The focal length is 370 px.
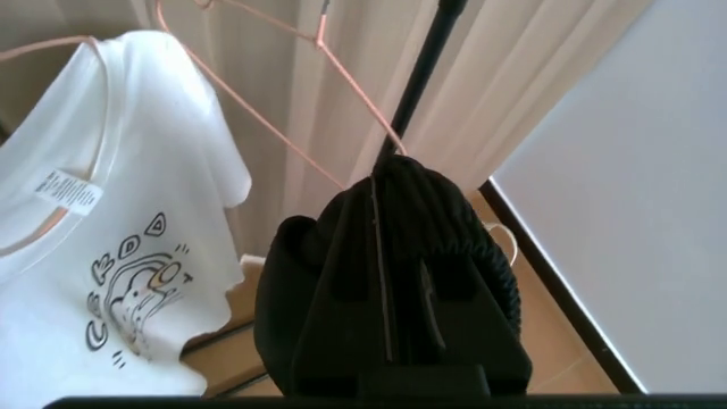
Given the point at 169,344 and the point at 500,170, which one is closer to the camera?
the point at 169,344

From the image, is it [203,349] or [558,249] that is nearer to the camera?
[203,349]

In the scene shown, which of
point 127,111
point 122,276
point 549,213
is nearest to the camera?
point 127,111

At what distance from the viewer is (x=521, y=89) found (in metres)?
1.092

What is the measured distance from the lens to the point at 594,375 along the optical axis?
136.2 centimetres

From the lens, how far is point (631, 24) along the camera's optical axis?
1.037m

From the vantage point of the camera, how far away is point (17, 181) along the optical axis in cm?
26.7

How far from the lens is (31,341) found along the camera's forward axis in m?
0.318

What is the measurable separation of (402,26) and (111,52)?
19.61 inches

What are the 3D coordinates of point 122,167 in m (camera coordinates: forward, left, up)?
(0.366, 0.234, 0.035)

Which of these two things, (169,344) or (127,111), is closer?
(127,111)

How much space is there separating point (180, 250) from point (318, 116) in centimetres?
41.1

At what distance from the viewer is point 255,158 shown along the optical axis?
83.0 cm

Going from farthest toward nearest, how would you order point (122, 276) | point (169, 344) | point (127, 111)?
point (169, 344) → point (122, 276) → point (127, 111)

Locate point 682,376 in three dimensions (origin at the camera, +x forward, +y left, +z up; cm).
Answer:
(115.9, -101.4, -54.6)

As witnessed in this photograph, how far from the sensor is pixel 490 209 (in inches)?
67.13

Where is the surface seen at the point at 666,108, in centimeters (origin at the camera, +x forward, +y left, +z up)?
(101.3, -84.2, 26.0)

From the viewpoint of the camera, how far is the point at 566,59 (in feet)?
3.479

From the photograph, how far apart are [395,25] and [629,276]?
1.147 m

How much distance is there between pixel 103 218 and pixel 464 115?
931mm

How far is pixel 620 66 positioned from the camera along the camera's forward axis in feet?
3.563

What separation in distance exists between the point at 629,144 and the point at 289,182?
1.019m

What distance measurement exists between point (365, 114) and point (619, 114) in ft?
2.713
